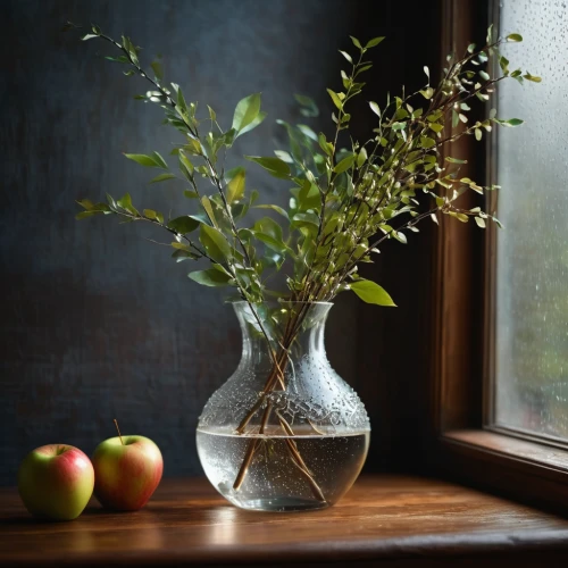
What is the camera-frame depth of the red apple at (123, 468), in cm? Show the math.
Edge pixels: (127, 435), (127, 511)
Physical size across the view ≈ 11.7 cm
Apparent size = 511 − 435 = 76 px
Focal length ≈ 830 px
Distance from the camera = focal length × physical size ÷ apparent size = 830 × 11.7 ÷ 76 = 127.8 cm
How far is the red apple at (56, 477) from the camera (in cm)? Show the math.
Edge pixels: (18, 482), (94, 482)
Physical size across the view ≈ 11.2 cm
Apparent size = 94 − 18 = 76 px
Distance from the camera = focal length × physical size ÷ apparent size = 830 × 11.2 ÷ 76 = 122.3 cm
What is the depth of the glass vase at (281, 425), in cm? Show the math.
Edge pixels: (289, 301), (289, 510)
Physical size across the view ≈ 31.8 cm
Apparent size = 510 − 301 = 209 px
Distance from the camera = focal length × physical size ÷ apparent size = 830 × 31.8 ÷ 209 = 126.3 cm
